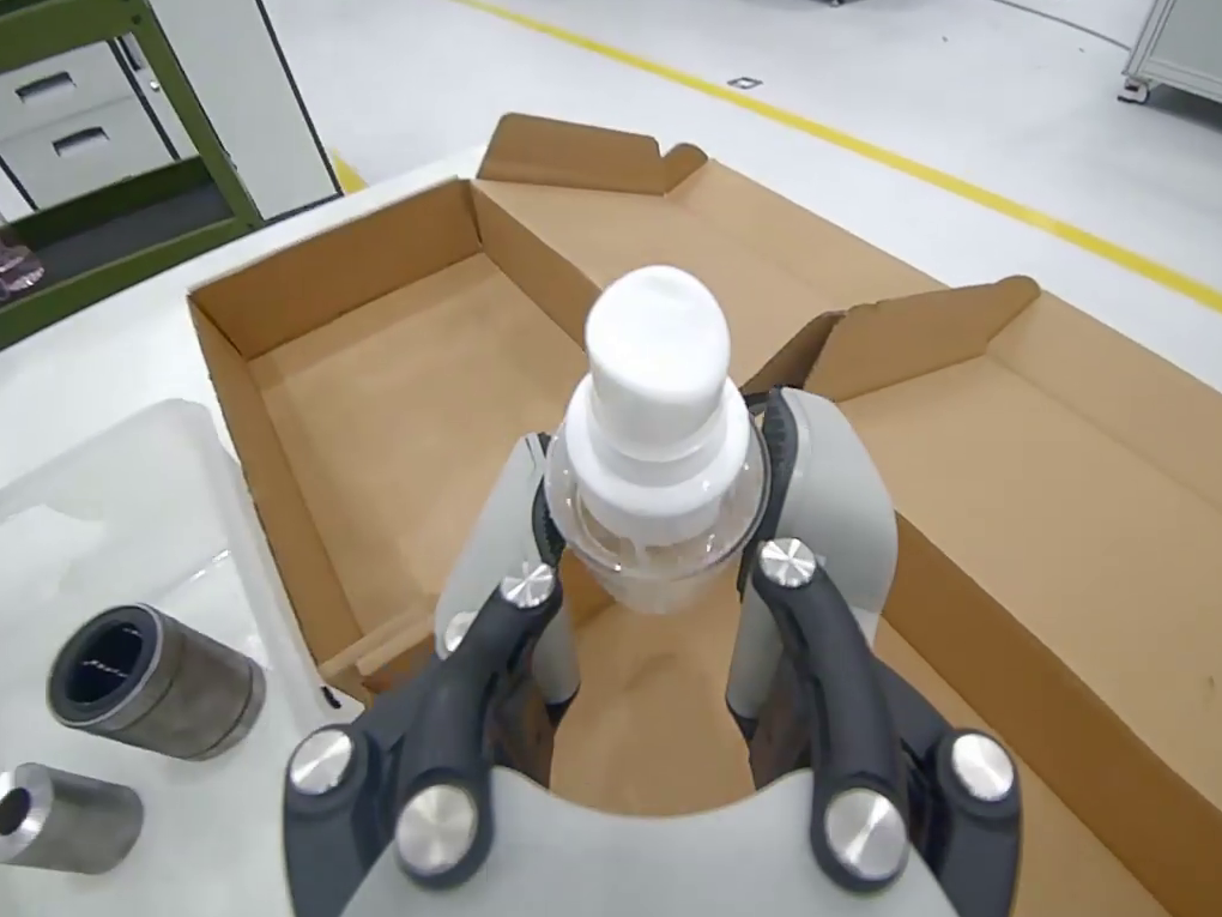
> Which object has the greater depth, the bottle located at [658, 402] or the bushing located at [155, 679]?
The bushing
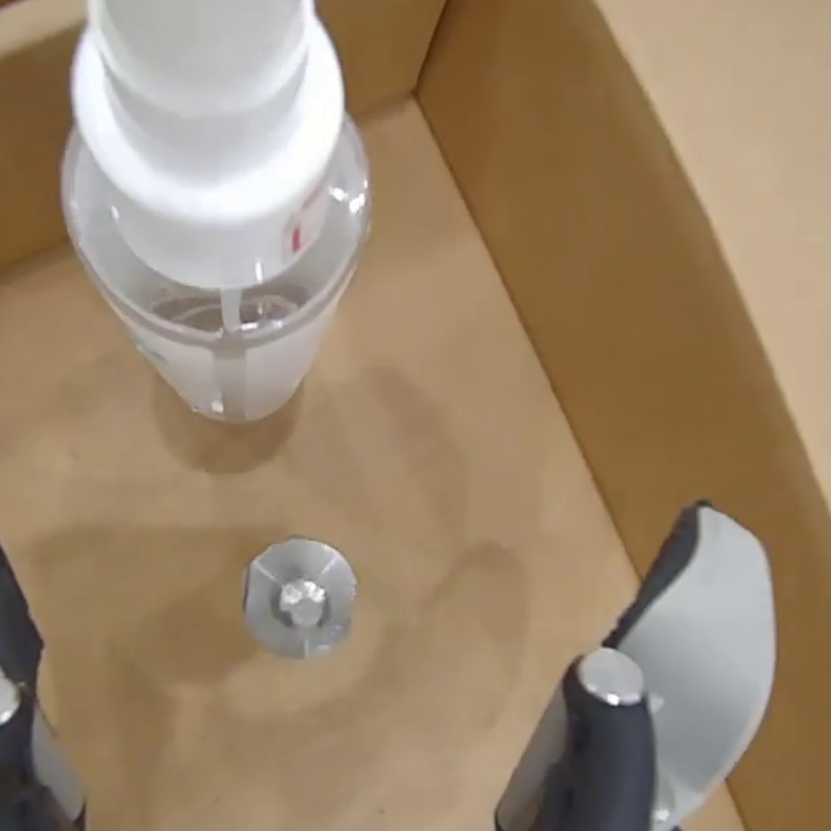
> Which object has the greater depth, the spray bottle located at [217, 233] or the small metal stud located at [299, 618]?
The small metal stud
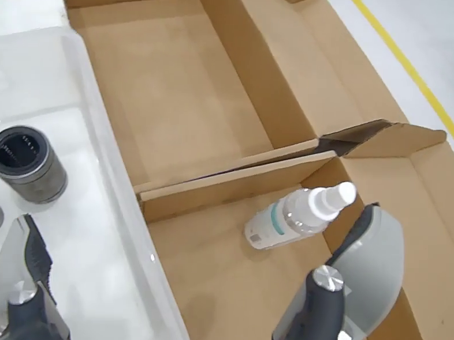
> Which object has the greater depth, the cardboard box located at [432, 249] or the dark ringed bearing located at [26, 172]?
The cardboard box
